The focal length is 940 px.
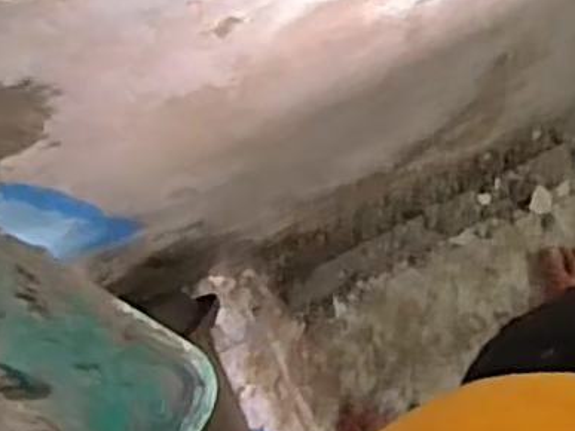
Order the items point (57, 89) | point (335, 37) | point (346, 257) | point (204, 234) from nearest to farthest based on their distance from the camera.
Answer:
1. point (57, 89)
2. point (335, 37)
3. point (204, 234)
4. point (346, 257)

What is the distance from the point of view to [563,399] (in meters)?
0.402

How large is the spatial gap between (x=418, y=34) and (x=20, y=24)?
33.4 centimetres

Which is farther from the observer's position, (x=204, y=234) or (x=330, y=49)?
(x=204, y=234)

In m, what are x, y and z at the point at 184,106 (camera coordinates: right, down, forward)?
(-0.060, -0.063, 0.553)

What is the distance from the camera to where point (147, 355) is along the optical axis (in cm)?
36.8

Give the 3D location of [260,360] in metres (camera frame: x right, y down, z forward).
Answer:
(-0.040, 0.215, 1.376)

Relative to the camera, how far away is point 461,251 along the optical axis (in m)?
1.352

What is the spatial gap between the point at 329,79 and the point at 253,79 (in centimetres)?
8.3

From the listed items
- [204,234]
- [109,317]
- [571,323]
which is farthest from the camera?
[204,234]

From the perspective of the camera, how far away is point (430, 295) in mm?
1357

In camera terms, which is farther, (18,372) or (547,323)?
(547,323)

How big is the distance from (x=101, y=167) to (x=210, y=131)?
7.8 centimetres

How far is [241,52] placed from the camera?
50.7cm

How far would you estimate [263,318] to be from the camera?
1.379 m

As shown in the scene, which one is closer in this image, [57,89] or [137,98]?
[57,89]

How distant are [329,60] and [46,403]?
0.291 m

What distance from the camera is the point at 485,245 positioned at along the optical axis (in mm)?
1350

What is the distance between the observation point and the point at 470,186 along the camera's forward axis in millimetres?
1348

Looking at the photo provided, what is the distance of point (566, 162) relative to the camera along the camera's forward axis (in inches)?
52.99

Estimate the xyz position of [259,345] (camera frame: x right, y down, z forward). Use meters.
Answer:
(-0.042, 0.193, 1.378)

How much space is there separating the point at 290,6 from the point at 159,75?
76 millimetres

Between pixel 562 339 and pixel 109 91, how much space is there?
268 mm
